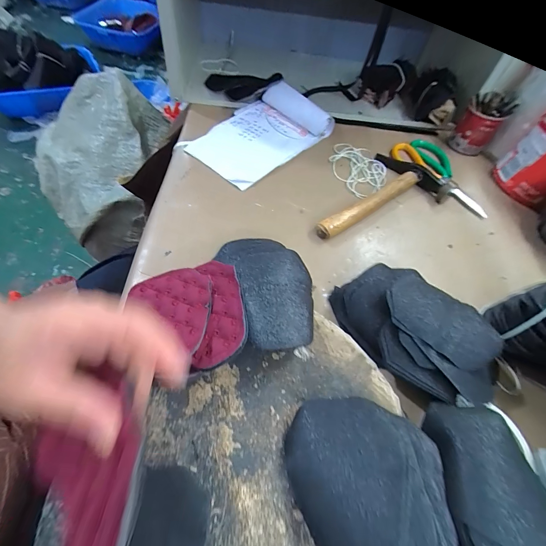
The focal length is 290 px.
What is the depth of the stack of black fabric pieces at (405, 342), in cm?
30.1
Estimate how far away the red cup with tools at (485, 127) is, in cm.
51.7
